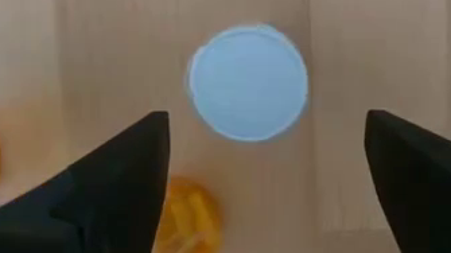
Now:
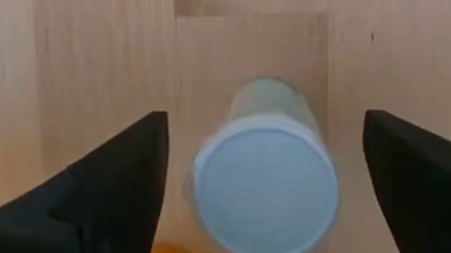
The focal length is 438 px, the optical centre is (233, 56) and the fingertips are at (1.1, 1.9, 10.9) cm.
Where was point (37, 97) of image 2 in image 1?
[57, 56]
